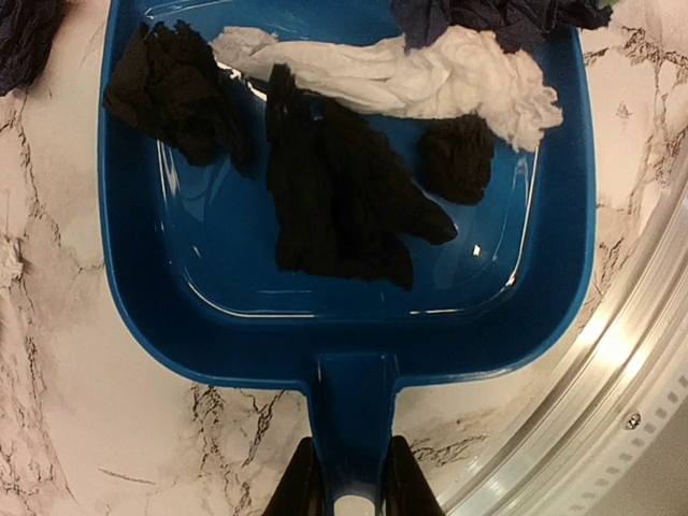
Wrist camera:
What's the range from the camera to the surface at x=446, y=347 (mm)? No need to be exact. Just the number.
85

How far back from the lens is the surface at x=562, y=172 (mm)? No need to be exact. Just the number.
81

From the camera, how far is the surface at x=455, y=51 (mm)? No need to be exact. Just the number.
68

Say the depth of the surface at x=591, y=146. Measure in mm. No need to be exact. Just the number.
72

